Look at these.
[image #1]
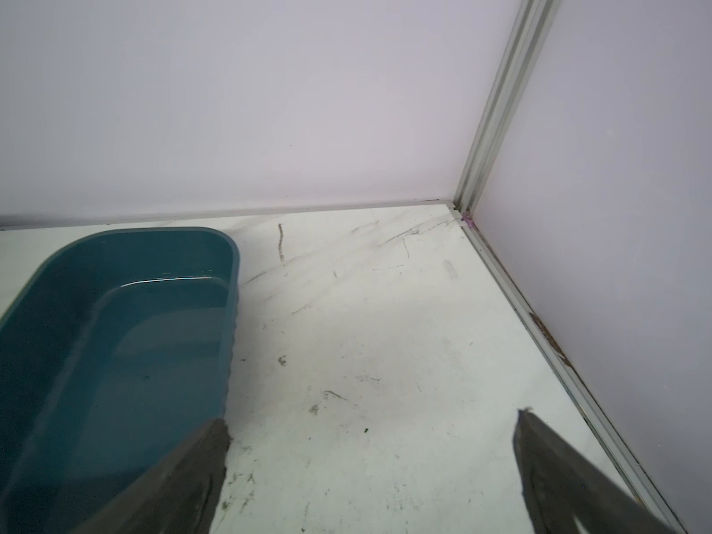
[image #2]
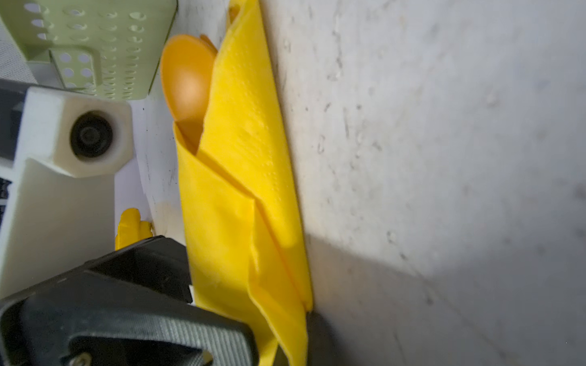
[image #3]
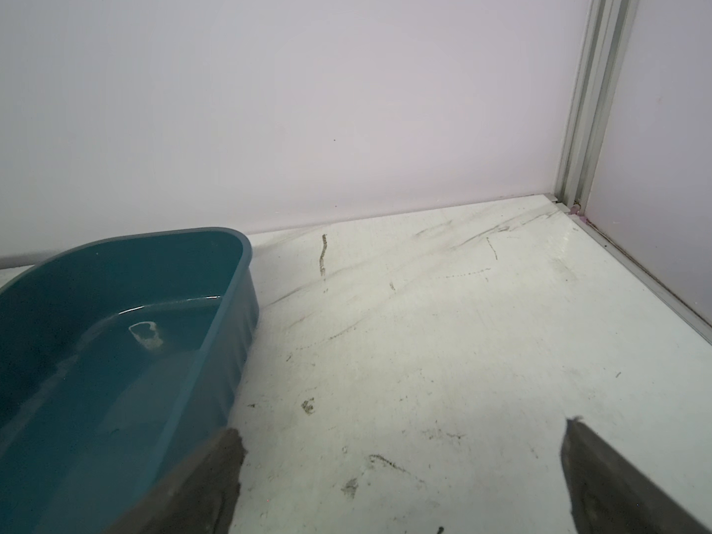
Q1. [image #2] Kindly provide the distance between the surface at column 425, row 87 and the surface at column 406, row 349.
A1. about 0.06 m

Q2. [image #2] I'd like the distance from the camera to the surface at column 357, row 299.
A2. about 0.08 m

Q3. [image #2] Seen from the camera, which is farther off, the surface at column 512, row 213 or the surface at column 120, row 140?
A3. the surface at column 120, row 140

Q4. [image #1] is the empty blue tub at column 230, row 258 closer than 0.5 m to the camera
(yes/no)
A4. yes

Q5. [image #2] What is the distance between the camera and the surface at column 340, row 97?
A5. about 0.07 m

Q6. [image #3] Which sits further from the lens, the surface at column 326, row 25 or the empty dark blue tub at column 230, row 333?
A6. the surface at column 326, row 25

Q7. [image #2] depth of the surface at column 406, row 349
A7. about 0.07 m

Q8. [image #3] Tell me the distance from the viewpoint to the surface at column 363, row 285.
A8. about 0.31 m

